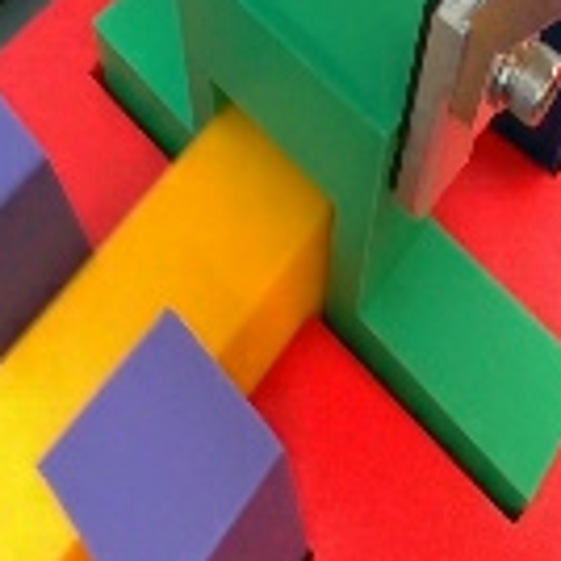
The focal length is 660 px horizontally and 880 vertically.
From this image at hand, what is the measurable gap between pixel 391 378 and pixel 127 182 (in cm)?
8.9

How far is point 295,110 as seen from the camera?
145mm

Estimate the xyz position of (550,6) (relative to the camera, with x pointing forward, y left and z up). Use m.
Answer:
(0.100, -0.042, 0.032)

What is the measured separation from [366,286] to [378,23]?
0.176 ft

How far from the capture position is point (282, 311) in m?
0.163

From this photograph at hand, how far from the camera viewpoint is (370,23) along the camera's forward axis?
134mm

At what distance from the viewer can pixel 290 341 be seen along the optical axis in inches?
6.86

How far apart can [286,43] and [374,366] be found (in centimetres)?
7.6

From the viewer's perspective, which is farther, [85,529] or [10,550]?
[10,550]

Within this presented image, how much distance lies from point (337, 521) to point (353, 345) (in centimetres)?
3.9

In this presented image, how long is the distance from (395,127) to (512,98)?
2.2 centimetres

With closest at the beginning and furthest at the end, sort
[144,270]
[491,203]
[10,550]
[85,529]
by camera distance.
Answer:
[85,529]
[10,550]
[144,270]
[491,203]

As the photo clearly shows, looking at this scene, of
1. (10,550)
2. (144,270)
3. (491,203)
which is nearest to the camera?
(10,550)

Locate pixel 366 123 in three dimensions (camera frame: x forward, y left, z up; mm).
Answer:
(127, -17, 23)

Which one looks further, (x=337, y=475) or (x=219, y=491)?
(x=337, y=475)

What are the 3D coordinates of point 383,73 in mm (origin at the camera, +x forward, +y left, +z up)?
(129, -21, 31)

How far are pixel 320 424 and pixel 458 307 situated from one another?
0.044 m

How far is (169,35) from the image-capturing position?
0.213m

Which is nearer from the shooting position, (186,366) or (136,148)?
(186,366)

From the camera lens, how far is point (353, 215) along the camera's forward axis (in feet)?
0.493

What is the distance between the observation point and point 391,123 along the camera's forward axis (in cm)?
12.5

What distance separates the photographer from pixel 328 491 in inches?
6.28

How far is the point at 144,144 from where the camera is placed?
0.203 metres
